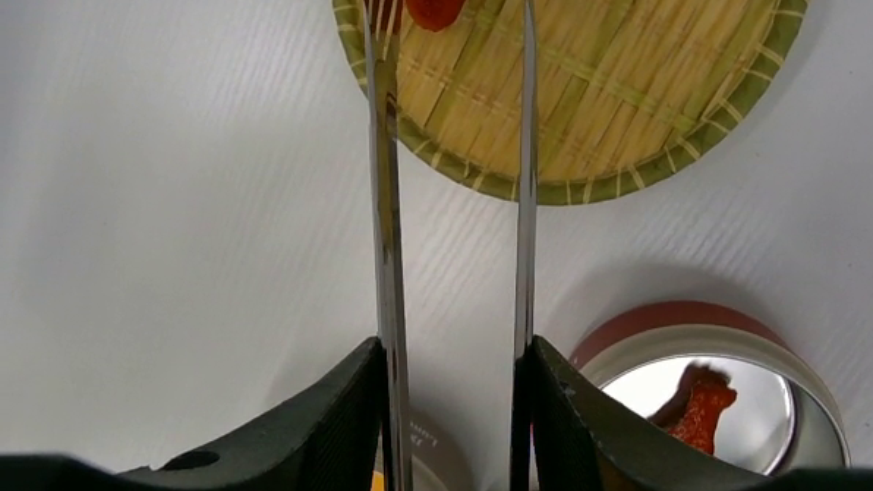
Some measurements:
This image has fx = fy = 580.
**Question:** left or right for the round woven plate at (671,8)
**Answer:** right

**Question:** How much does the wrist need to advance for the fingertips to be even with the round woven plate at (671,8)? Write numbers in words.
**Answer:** thirteen centimetres

